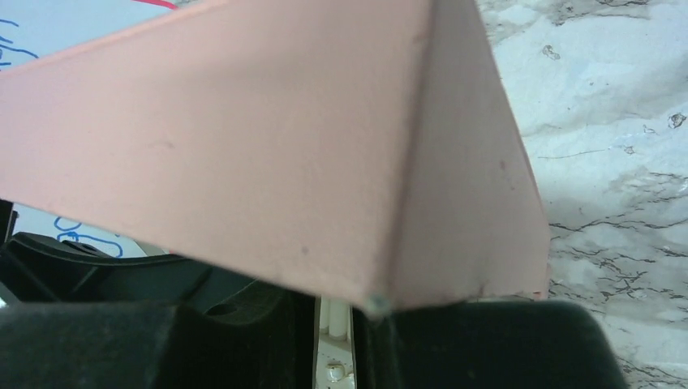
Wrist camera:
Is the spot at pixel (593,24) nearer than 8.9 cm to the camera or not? No
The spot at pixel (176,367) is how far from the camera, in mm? About 34 mm
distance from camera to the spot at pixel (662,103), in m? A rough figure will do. About 0.20 m
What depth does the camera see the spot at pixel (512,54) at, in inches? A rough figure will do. About 9 in
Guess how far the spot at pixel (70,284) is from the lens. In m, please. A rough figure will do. About 0.16 m
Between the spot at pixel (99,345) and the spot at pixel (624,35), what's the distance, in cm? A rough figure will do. About 28 cm
